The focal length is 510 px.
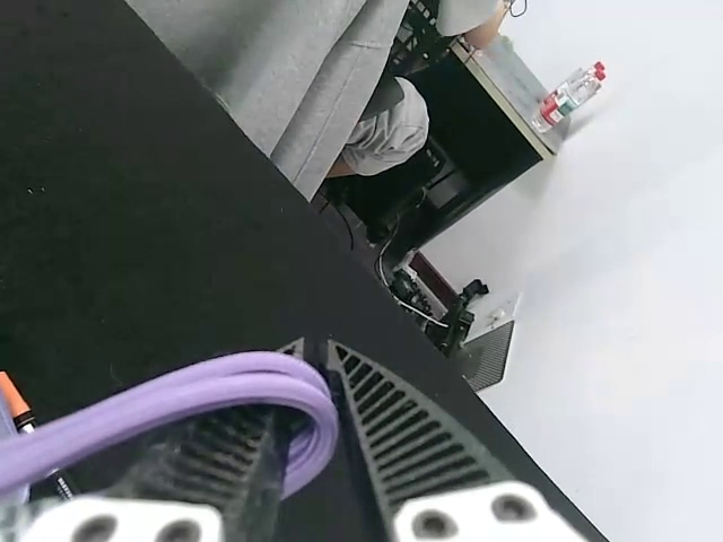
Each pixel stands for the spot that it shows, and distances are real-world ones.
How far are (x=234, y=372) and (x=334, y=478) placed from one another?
0.943 feet

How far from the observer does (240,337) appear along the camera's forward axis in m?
0.37

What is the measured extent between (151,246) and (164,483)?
308mm

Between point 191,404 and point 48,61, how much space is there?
1.310ft

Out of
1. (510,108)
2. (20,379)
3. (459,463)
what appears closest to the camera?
(459,463)

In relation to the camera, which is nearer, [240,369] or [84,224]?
[240,369]

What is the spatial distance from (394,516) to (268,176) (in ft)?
1.43

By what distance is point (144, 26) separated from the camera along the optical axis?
480 millimetres

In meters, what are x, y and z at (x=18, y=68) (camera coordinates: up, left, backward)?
(0.142, 0.240, -0.365)

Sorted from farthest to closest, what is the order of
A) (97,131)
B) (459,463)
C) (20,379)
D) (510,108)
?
(510,108), (97,131), (20,379), (459,463)

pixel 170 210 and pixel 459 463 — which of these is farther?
pixel 170 210

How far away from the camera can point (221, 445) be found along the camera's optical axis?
92 millimetres

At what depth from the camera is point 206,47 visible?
593mm

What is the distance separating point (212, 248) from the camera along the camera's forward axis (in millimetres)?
398

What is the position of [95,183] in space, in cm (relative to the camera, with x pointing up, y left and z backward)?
(5.8, 18.2, -36.0)

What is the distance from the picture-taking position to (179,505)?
0.07m

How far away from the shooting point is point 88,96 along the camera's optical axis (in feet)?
1.29

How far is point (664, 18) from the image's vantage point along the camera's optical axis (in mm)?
1345

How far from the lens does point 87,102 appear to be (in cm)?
39.0

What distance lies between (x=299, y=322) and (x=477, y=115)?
1.07 m

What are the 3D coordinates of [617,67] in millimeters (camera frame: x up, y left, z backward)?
(554, -727, -1422)

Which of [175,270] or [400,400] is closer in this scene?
[400,400]

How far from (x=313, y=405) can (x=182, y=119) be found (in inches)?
16.00
